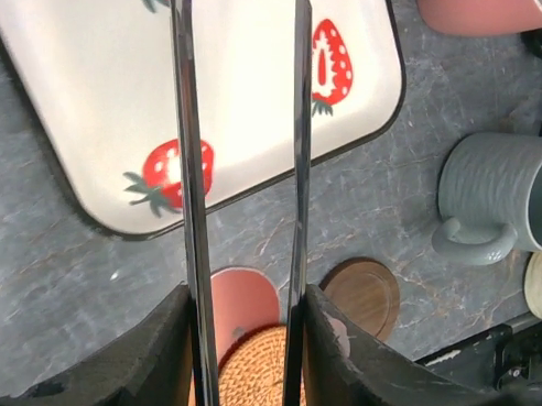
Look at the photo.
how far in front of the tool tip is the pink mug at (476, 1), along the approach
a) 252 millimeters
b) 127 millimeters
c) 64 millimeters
a)

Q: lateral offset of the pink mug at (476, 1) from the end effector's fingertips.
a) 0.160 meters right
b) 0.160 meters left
a)

